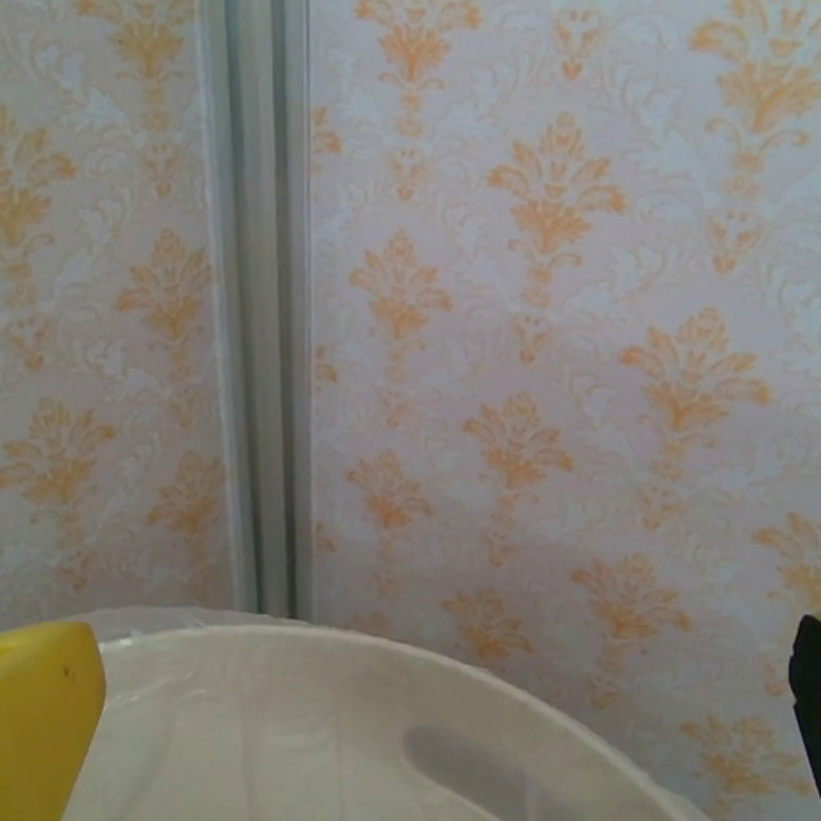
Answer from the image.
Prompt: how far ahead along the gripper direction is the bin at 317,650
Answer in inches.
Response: 3.5 in

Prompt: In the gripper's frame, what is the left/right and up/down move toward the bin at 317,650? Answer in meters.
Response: left by 0.038 m, then down by 0.091 m

